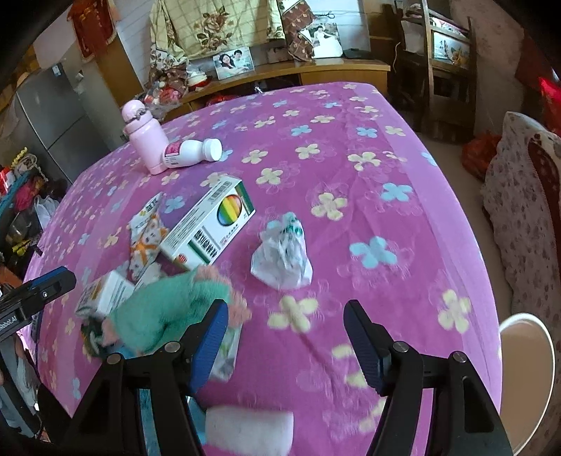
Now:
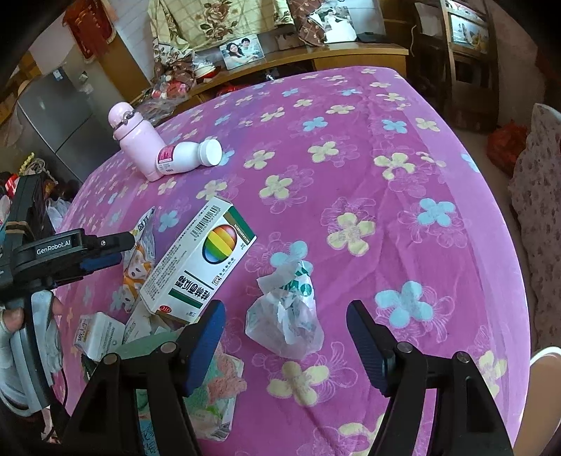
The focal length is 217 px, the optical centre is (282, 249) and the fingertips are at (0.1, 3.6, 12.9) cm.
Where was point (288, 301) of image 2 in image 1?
[284, 244]
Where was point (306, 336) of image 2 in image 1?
[299, 269]
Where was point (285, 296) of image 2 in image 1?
[282, 239]
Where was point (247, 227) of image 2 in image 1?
[250, 201]
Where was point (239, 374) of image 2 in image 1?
[245, 305]
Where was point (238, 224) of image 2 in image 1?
[244, 197]
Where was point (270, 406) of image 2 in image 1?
[270, 337]
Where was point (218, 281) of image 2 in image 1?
[224, 243]
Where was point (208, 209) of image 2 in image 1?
[221, 184]
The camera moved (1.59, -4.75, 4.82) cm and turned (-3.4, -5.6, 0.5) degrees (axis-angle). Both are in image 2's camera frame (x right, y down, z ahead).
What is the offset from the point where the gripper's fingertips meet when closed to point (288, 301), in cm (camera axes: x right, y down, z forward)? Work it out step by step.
Match in image 1: (284, 244)
Lens distortion: small
Corrected for the turn = (284, 244) rotated by (3.4, 5.6, -0.5) degrees = (305, 231)
Disparity in y = 231 - 301 = -70 px
Pixels from centre = 231 - 249 = -18 px
Depth = (focal length * move down - pixels from centre * move ahead) / disparity = (217 * (-4.75) - (-18) * 4.82) / (-70) = (-1030.75 - (-86.76)) / (-70) = -943.99 / (-70) = 13.5 cm
Right of the camera ≈ 0.4 cm
Down from the camera ≈ 3.4 cm
Offset = (right, down, depth) - fingertips = (0.4, 3.4, 13.5) - (0.1, 3.6, 12.9) = (0.3, -0.2, 0.6) cm
Would the fingertips close on that exact spot? maybe
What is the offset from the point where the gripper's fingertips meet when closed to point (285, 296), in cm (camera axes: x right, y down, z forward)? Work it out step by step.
Match in image 1: (282, 239)
Lens distortion: small
Corrected for the turn = (282, 239) rotated by (3.4, 5.6, -0.5) degrees = (303, 226)
Disparity in y = 226 - 296 = -70 px
Pixels from centre = 226 - 249 = -23 px
Depth = (focal length * move down - pixels from centre * move ahead) / disparity = (217 * (-4.75) - (-23) * 4.82) / (-70) = (-1030.75 - (-110.86)) / (-70) = -919.89 / (-70) = 13.1 cm
Right of the camera = (x - centre x) * depth / focal length = (285 - 282) * 13.1 / 217 = 0.2 cm
Down from the camera = (y - centre y) * depth / focal length = (296 - 249) * 13.1 / 217 = 2.8 cm
Offset = (right, down, depth) - fingertips = (0.2, 2.8, 13.1) - (0.1, 3.6, 12.9) = (0.1, -0.8, 0.2) cm
Would the fingertips close on that exact spot? yes
